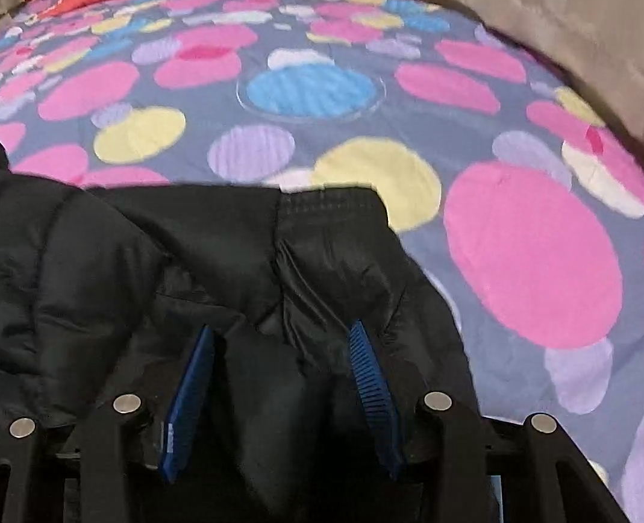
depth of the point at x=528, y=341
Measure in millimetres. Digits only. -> 198
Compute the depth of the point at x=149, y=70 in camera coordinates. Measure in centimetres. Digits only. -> 40.8
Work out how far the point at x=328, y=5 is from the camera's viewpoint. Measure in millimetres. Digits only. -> 634
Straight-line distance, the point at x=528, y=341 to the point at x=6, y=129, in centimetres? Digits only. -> 60.0
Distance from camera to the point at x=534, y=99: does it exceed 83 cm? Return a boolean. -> False
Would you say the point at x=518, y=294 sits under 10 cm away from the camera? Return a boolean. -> False
